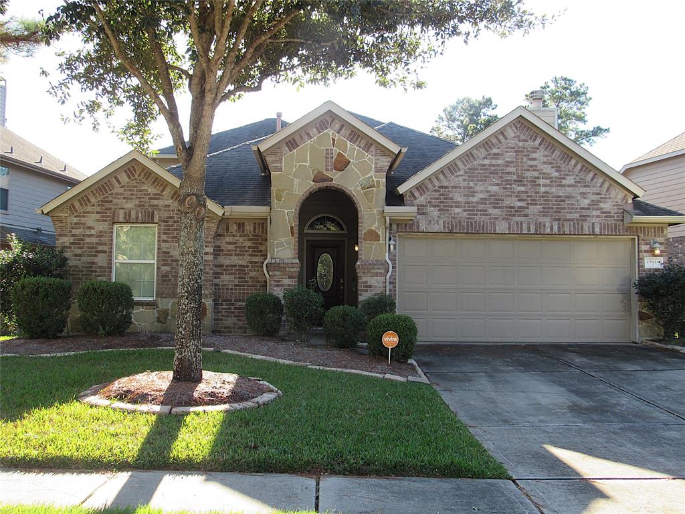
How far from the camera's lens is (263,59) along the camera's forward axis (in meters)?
8.97

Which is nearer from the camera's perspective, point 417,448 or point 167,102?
point 417,448

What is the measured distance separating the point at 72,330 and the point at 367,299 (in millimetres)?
6129

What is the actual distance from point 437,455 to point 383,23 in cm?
620

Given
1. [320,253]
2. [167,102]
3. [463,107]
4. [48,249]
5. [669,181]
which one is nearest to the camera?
[167,102]

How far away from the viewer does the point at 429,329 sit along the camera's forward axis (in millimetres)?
11578

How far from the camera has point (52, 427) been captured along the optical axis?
502 centimetres

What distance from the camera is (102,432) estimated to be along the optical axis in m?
4.92

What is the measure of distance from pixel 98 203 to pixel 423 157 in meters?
7.95

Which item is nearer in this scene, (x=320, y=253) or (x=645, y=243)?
(x=645, y=243)

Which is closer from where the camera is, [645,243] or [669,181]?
[645,243]

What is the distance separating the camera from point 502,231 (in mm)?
11508

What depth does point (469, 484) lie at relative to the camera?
13.9 feet

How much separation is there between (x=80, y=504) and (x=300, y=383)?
12.1 ft

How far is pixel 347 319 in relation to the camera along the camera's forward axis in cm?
979

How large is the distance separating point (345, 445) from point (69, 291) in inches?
309

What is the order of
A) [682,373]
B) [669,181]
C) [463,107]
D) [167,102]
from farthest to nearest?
[463,107] > [669,181] > [682,373] > [167,102]

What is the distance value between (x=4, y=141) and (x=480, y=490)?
19829 mm

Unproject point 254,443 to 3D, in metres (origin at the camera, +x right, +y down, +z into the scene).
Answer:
(-0.79, 1.67, 4.72)

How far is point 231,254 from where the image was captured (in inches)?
457

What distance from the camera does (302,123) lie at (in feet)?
36.3

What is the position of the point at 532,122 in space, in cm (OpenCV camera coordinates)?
(412, -291, 1144)

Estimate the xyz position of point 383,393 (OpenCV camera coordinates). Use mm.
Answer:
(534, 1768, 6855)
